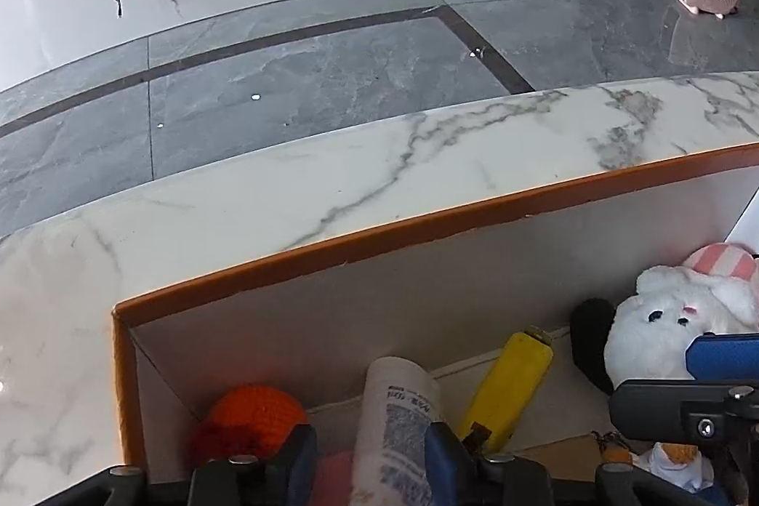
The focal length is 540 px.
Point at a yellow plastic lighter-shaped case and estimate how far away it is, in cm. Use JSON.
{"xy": [510, 384], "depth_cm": 19.7}
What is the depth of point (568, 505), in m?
0.09
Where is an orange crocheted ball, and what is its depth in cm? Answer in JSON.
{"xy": [249, 416], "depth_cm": 18.1}
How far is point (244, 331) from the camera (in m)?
0.17
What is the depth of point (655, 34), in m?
1.20
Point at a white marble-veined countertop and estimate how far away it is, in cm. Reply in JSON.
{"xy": [9, 359], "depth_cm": 26.2}
